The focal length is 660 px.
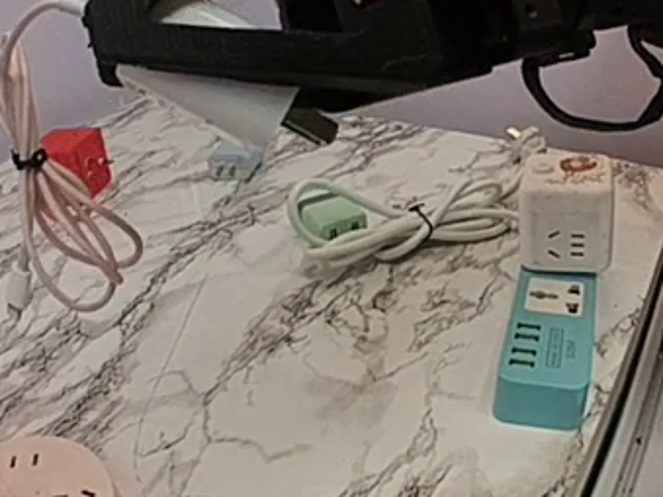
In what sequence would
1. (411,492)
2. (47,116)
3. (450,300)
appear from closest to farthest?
1. (411,492)
2. (450,300)
3. (47,116)

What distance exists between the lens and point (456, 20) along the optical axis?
5.39 inches

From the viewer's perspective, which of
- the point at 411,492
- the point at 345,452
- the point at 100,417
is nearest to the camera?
the point at 411,492

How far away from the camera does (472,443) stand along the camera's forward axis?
1.065 feet

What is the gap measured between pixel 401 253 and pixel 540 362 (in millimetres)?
168

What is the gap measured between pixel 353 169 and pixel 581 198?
29.5 centimetres

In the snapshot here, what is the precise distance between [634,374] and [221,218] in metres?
0.36

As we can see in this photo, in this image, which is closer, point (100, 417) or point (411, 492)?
point (411, 492)

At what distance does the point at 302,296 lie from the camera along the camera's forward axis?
17.83 inches

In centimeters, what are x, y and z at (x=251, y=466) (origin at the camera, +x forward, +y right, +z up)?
(32.5, -4.2, -11.1)

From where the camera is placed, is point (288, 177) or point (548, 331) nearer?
point (548, 331)

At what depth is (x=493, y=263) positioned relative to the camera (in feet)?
1.53

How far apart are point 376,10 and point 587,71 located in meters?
0.56

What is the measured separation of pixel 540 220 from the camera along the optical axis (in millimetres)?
375

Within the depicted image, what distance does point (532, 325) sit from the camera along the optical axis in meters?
0.35

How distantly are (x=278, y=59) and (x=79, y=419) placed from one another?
29.8 centimetres

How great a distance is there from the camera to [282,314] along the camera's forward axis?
0.44 meters

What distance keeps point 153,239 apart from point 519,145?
338 mm

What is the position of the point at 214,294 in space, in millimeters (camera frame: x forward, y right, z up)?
(463, -83, -33)

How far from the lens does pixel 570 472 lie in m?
0.30

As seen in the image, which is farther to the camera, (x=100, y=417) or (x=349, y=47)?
(x=100, y=417)

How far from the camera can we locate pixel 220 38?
0.14 meters

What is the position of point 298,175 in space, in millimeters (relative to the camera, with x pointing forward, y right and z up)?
(621, -31, 69)
